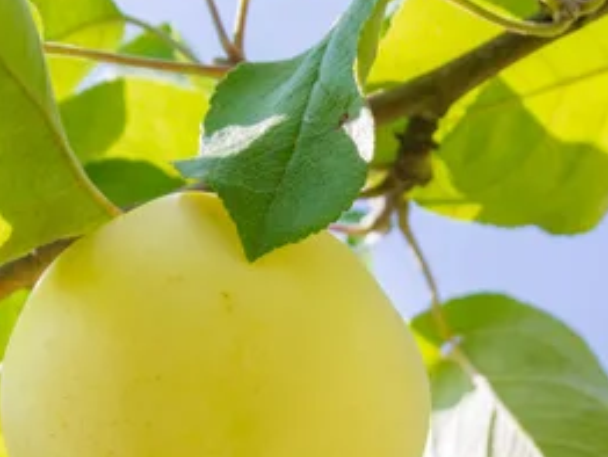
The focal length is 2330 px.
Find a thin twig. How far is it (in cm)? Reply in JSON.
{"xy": [135, 61], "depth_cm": 47.3}
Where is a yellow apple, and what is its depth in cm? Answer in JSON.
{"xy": [214, 411], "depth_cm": 37.2}
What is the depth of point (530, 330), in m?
0.556
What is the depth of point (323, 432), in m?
0.381
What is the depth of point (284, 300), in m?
0.376
